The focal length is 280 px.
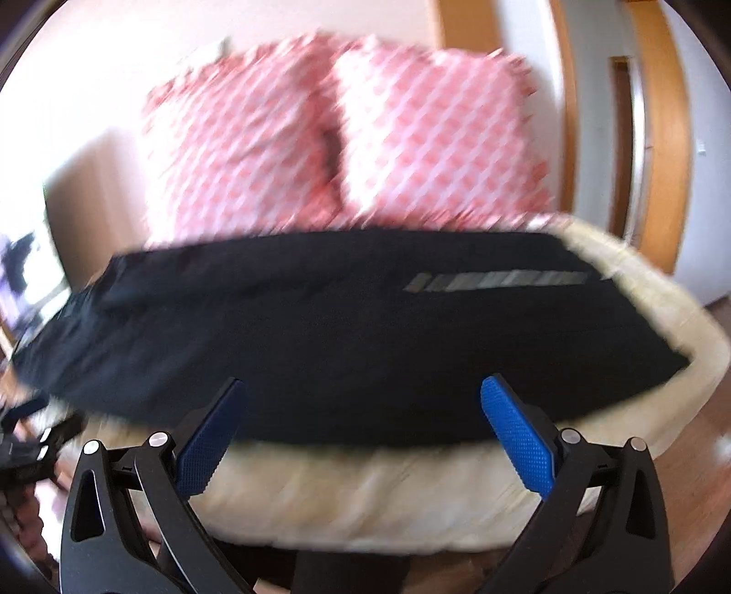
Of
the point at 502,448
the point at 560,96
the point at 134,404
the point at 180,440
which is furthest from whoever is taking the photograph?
the point at 560,96

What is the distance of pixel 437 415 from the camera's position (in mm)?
185

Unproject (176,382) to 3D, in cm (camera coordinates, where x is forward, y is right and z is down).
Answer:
(21.8, -18.1, 8.0)

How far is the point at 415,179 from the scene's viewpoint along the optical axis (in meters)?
0.475

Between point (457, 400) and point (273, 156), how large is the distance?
1.698 feet

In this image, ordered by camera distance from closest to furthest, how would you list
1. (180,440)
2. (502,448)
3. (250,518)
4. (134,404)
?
(180,440)
(250,518)
(502,448)
(134,404)

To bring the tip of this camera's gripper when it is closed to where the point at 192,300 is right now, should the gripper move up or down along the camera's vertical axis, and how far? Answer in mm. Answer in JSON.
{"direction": "up", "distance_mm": 34}

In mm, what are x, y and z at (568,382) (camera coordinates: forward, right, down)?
(184, 170, 70)

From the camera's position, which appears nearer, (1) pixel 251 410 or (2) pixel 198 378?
(1) pixel 251 410

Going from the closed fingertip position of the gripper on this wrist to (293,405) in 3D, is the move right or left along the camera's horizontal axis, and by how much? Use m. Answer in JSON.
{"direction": "left", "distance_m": 0.055}

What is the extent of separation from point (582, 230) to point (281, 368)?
628 millimetres

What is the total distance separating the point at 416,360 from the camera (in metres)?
0.230

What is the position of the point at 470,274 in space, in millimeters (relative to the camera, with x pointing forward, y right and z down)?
(334, 131, -30)

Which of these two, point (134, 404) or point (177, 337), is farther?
point (177, 337)

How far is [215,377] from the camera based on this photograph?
225 millimetres

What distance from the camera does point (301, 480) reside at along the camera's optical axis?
5.91 inches

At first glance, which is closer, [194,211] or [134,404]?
[134,404]

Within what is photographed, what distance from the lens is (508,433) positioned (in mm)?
82

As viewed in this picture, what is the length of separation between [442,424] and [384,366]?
0.070 m

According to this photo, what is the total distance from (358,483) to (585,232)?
2.010 ft

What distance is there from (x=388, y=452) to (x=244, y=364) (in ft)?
0.495

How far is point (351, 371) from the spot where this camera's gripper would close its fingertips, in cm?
10.1

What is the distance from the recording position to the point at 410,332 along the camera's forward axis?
0.259 meters

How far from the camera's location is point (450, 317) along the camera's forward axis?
273 mm

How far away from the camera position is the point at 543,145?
1.767 ft

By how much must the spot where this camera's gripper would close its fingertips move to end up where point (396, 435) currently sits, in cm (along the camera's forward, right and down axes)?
(4.5, 2.0, 5.6)

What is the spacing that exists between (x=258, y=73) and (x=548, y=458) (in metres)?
0.685
